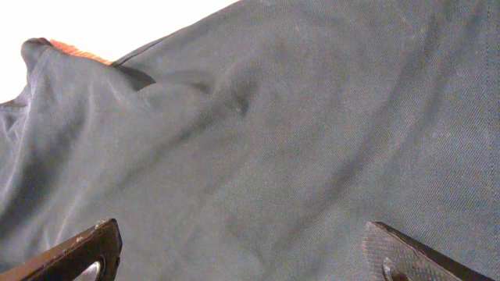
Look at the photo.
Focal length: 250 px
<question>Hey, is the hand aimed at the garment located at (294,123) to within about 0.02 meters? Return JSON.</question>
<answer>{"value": false}</answer>
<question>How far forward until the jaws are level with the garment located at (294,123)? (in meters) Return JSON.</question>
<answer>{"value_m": 0.10}</answer>
